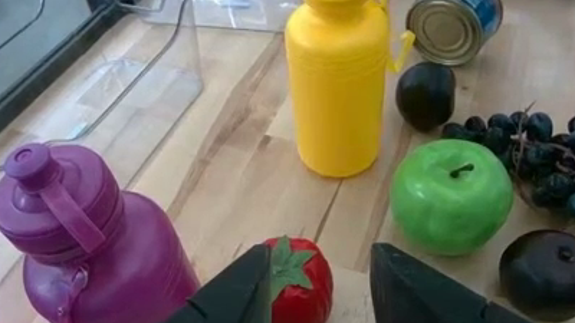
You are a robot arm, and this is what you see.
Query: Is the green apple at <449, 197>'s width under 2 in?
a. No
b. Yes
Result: a. No
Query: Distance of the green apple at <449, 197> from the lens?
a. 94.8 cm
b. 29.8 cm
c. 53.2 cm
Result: b. 29.8 cm
